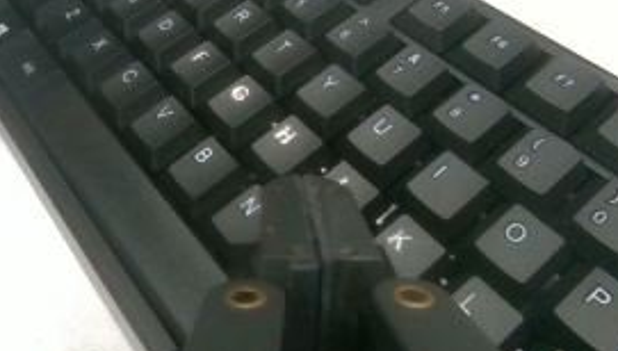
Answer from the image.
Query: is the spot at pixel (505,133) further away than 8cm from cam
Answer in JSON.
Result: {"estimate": true}
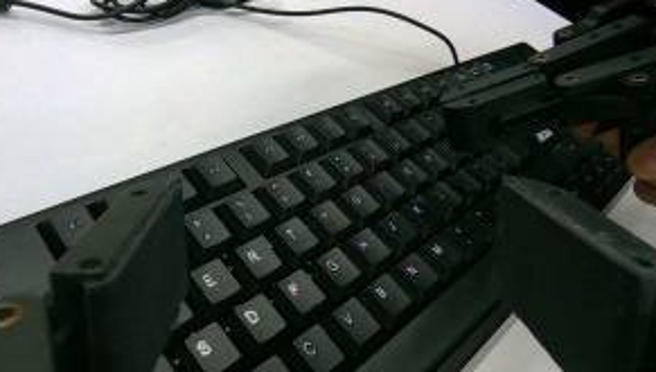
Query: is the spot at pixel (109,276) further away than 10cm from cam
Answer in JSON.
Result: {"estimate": false}
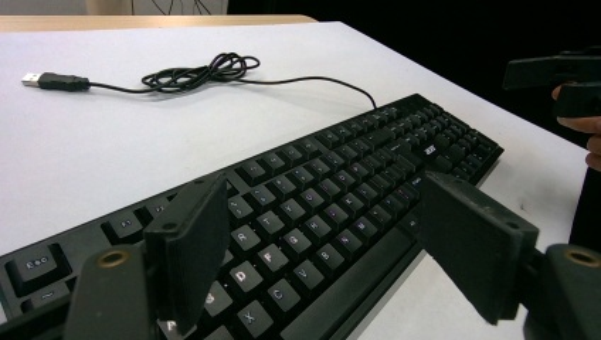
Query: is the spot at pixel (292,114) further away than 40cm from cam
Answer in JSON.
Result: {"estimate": false}
